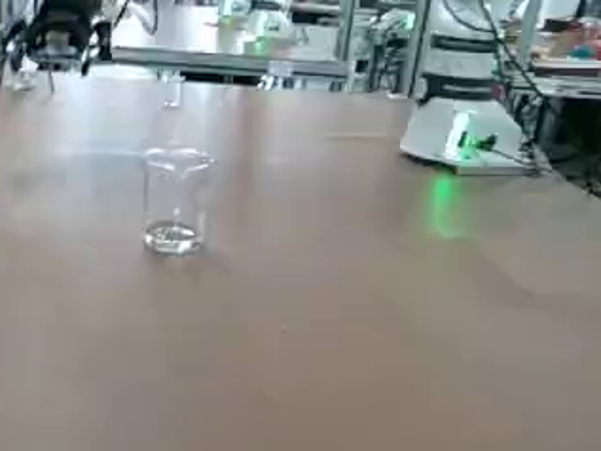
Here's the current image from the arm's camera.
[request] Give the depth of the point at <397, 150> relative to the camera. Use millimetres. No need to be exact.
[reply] 1398 millimeters
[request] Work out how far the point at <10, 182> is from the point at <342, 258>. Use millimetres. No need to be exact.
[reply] 455 millimeters
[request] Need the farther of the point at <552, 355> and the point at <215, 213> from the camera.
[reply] the point at <215, 213>
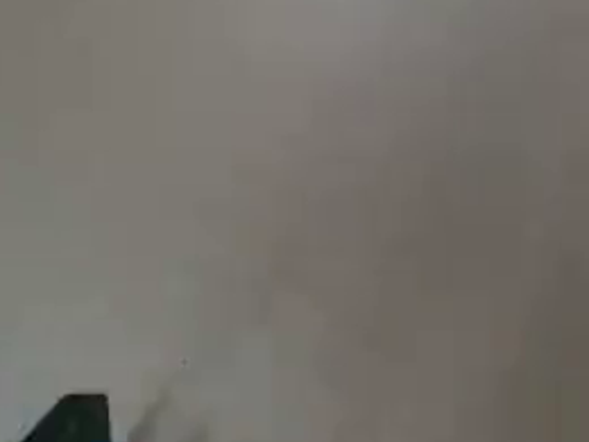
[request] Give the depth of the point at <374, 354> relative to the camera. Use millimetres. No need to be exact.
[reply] 572 millimeters
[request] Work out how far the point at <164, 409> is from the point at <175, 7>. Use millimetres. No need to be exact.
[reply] 253 millimeters
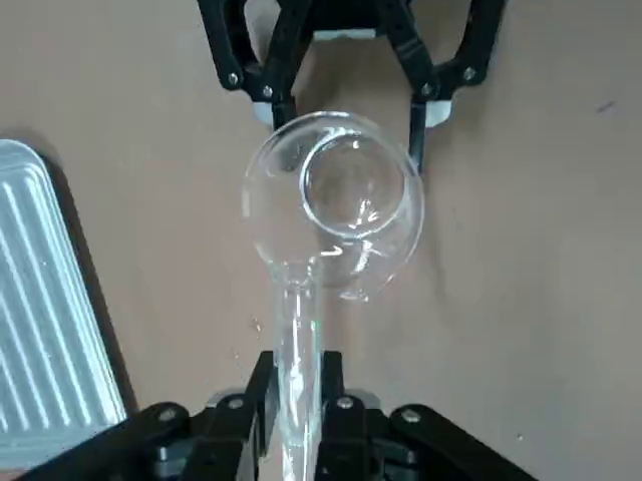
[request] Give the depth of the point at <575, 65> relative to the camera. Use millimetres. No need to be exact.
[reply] 229 millimeters
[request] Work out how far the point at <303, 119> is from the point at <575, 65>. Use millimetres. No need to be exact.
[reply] 165 millimeters
